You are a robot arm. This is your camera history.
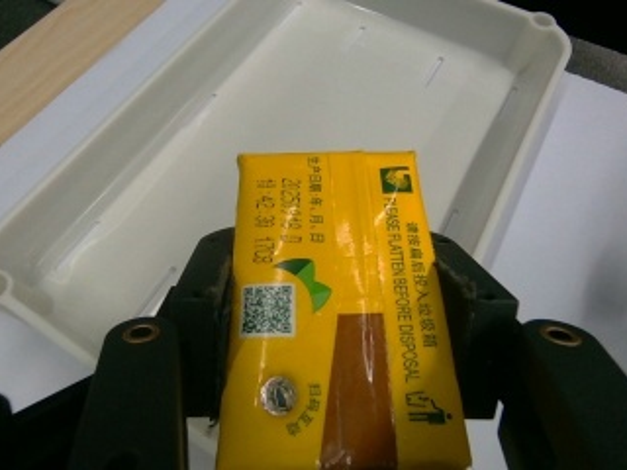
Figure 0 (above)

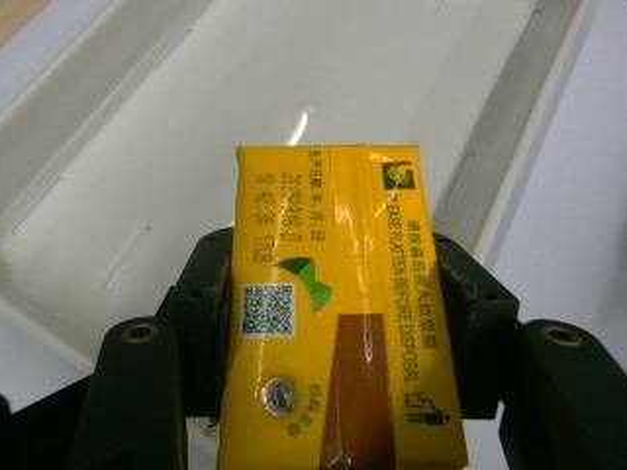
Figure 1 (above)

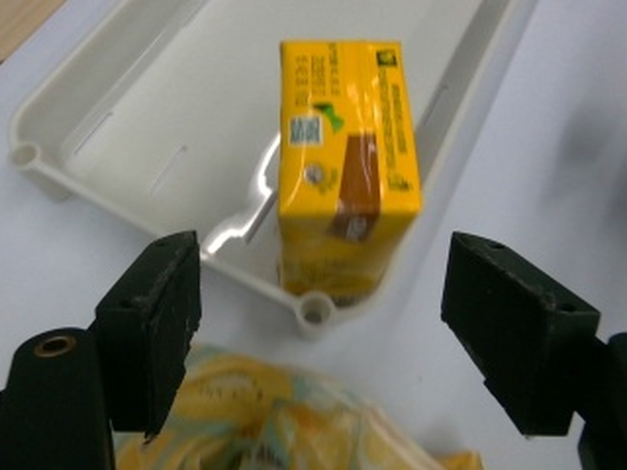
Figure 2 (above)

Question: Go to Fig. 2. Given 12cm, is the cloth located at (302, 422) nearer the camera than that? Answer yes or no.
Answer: No

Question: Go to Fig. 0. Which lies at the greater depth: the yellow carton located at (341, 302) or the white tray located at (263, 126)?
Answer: It would be the white tray.

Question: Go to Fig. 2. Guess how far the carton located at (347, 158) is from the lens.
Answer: 12.9cm, roughly.

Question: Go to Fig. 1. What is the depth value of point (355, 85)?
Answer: Around 23.6cm.

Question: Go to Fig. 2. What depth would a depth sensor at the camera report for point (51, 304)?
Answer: It's 21.1cm away.

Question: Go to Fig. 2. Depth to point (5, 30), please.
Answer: 31.1cm from the camera.

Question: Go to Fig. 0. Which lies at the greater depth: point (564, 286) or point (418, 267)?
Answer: Point (564, 286) is the farther one.

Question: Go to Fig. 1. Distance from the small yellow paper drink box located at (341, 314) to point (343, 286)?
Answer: Roughly 0.6cm.

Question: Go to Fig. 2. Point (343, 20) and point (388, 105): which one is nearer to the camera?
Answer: Pretty sure it's point (388, 105).

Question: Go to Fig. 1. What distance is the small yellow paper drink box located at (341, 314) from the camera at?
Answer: It's 8.2cm away.

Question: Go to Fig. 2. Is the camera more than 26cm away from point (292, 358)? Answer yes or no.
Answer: No

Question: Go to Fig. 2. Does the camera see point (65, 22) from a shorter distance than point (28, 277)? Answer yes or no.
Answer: No

